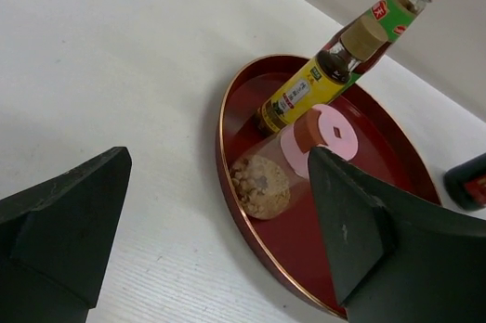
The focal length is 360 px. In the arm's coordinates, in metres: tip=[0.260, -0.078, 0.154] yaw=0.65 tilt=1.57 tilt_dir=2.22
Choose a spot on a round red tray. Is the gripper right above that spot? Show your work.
Round red tray: pixel (286, 243)
Where the gripper would land: (115, 256)
Error right in the picture ≈ 0.143 m
Error up in the picture ≈ 0.033 m
Picture right, in the arm's axes = (cos(yaw), sin(yaw)) = (cos(0.65), sin(0.65)) = (0.796, 0.605)
Picture up, in the arm's axes = (-sin(yaw), cos(yaw)) = (-0.605, 0.796)
Move = error right * picture right + error up * picture up = 0.143 * (0.796, 0.605) + 0.033 * (-0.605, 0.796) = (0.094, 0.113) m
New position = tip + move = (0.260, -0.078) + (0.094, 0.113) = (0.354, 0.035) m
Length of the move = sqrt(0.094^2 + 0.113^2) = 0.147 m
Lined up (within 0.02 m)? 0.147 >= 0.02, so no
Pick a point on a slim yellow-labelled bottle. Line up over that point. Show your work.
Slim yellow-labelled bottle: pixel (323, 77)
Where the gripper would land: (115, 256)
Error right in the picture ≈ 0.120 m
Error up in the picture ≈ 0.139 m
Picture right, in the arm's axes = (cos(yaw), sin(yaw)) = (cos(0.65), sin(0.65)) = (0.796, 0.605)
Picture up, in the arm's axes = (-sin(yaw), cos(yaw)) = (-0.605, 0.796)
Move = error right * picture right + error up * picture up = 0.120 * (0.796, 0.605) + 0.139 * (-0.605, 0.796) = (0.011, 0.183) m
New position = tip + move = (0.260, -0.078) + (0.011, 0.183) = (0.271, 0.105) m
Length of the move = sqrt(0.011^2 + 0.183^2) = 0.183 m
Lined up to begin with (within 0.02 m)? 0.183 >= 0.02, so no
